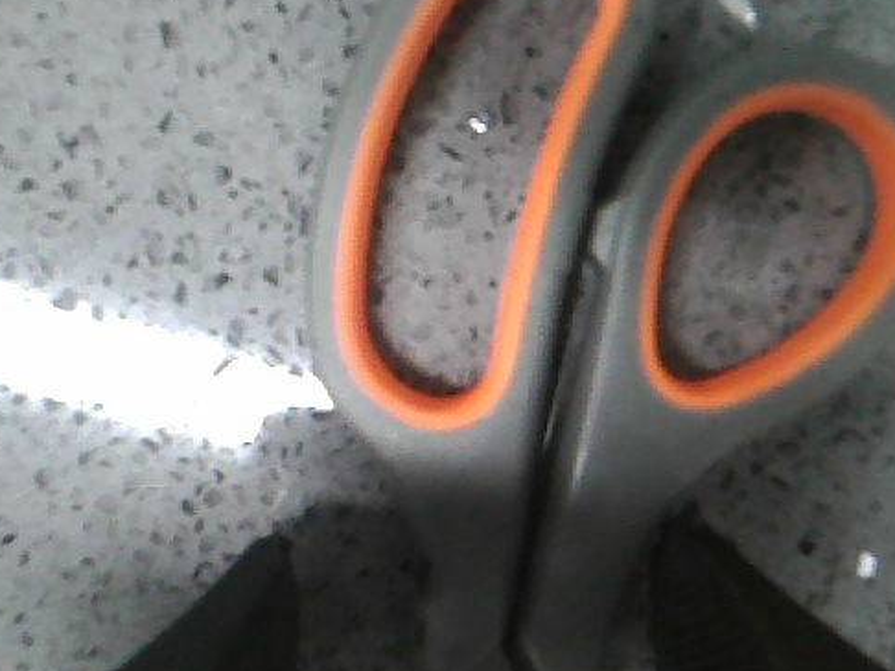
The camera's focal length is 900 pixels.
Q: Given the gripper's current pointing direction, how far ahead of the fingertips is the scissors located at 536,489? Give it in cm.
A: 0.7 cm.
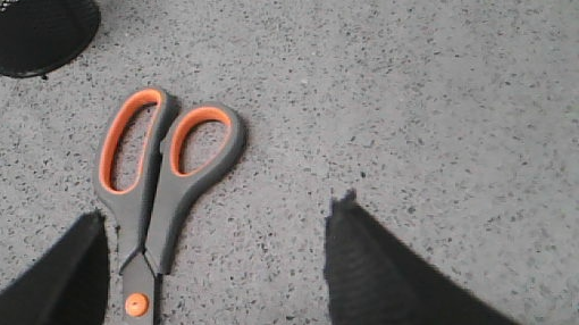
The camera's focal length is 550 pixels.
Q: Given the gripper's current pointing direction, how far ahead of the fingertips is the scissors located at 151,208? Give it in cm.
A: 14.0 cm.
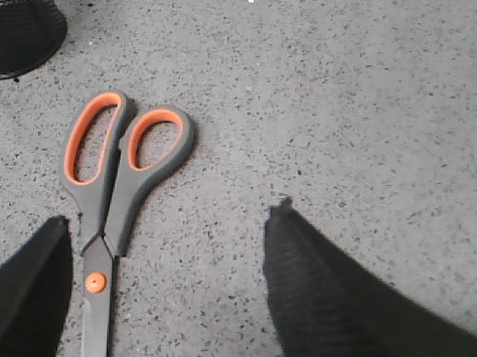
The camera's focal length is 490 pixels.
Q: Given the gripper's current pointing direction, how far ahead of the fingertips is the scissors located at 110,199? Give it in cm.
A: 14.1 cm.
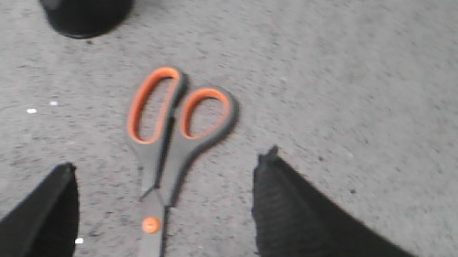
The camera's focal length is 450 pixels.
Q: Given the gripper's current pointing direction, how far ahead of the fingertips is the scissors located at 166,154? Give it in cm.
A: 17.3 cm.
